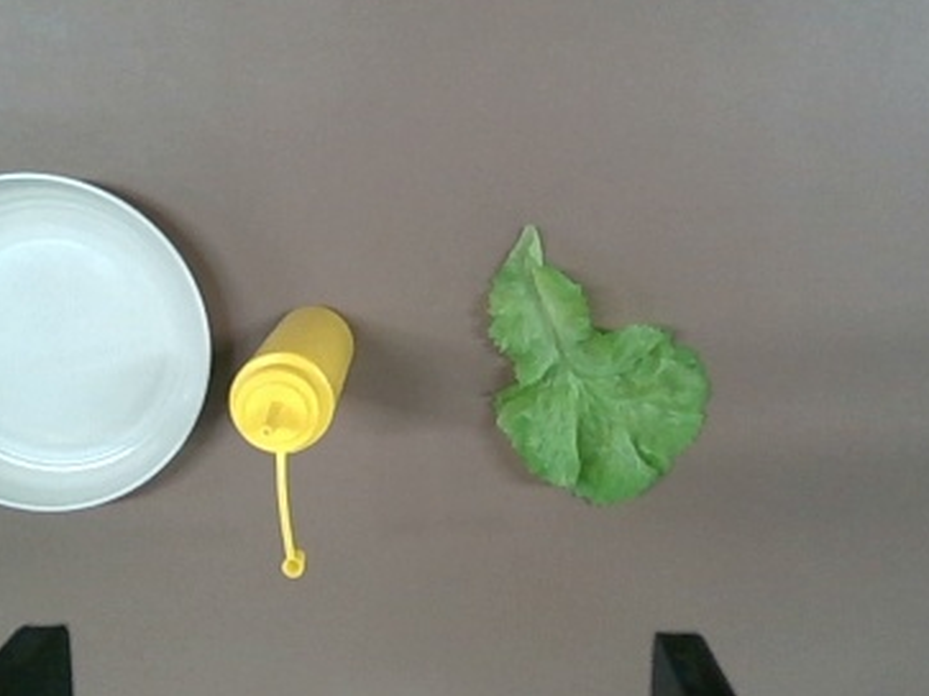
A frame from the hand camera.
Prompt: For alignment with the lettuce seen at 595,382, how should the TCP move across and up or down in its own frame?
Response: right 4.2 inches and down 1.5 inches

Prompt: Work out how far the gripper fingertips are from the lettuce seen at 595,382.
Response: roughly 16.9 inches

